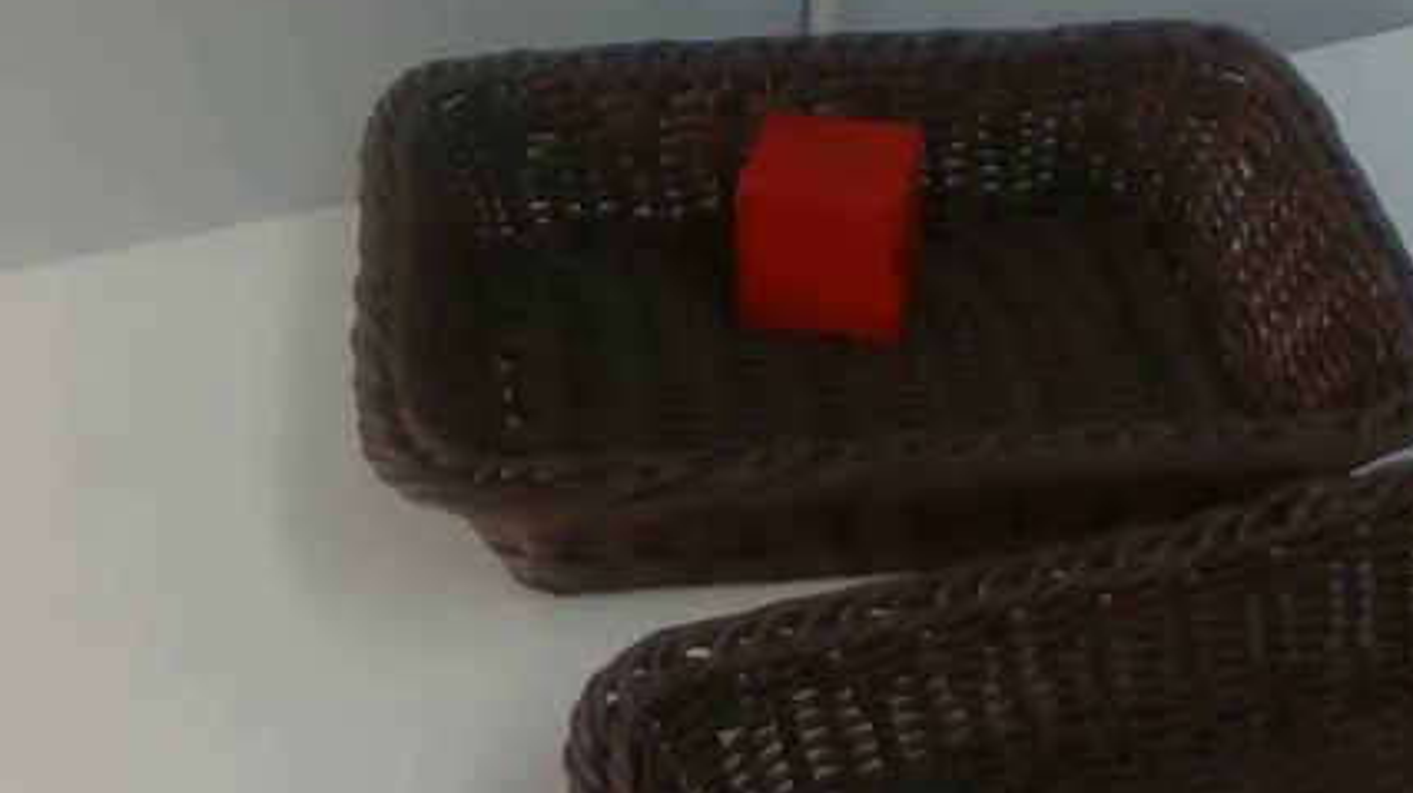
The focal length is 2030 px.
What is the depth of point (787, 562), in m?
0.55
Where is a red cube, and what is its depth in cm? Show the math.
Pixel: (827, 220)
Endpoints: (815, 332), (836, 117)
Apparent size = √((836 − 815)² + (332 − 117)²) = 216 px
Actual size ≈ 6.6 cm
Depth = focal length × actual size ÷ apparent size = 2030 × 6.6 ÷ 216 = 62.0 cm
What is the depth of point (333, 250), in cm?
67.2
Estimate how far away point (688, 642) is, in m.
0.48
